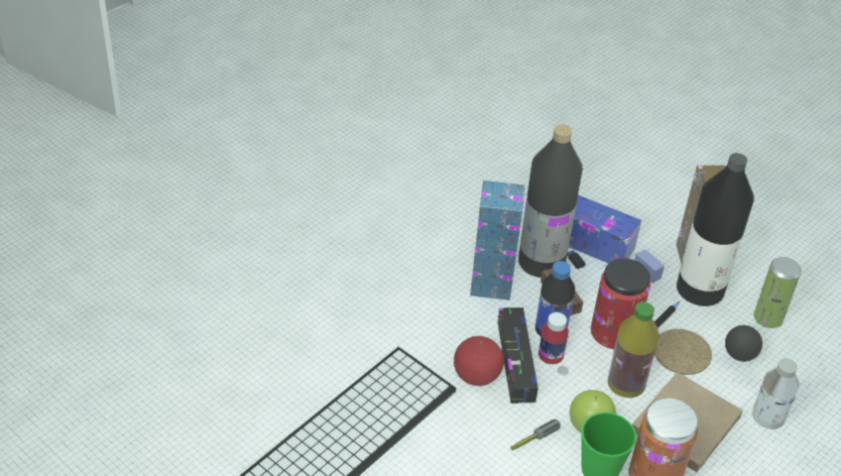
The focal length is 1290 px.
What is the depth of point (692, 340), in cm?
223.8
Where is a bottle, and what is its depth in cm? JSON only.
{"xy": [553, 339], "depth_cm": 214.5}
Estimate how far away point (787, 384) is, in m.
2.045
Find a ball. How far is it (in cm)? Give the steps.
Location: (743, 343)
Edge pixels: (725, 343), (762, 343)
Size in the image = 762 - 725 = 37 px
Physical size ≈ 6.0 cm
Depth = focal length * physical size / size in the image = 1290 * 6.0 / 37 = 209.2 cm
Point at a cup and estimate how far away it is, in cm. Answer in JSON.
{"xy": [606, 440], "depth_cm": 203.5}
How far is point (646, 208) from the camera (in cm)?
247.9
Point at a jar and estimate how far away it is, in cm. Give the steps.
Location: (618, 297)
Edge pixels: (609, 348), (631, 259)
Size in the image = sqrt((631 - 609)^2 + (348 - 259)^2) = 92 px
Physical size ≈ 16.4 cm
Depth = focal length * physical size / size in the image = 1290 * 16.4 / 92 = 230.0 cm
